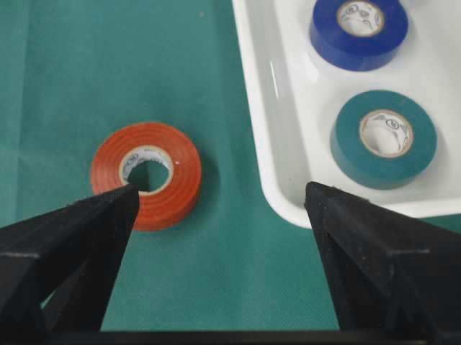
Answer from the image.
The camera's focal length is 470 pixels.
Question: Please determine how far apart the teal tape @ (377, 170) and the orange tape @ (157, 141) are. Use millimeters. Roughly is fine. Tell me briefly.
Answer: Straight line: 148 millimeters.

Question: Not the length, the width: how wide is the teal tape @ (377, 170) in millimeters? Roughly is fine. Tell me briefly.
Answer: 67 millimeters

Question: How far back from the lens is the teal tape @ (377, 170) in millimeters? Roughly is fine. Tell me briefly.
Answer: The depth is 310 millimeters.

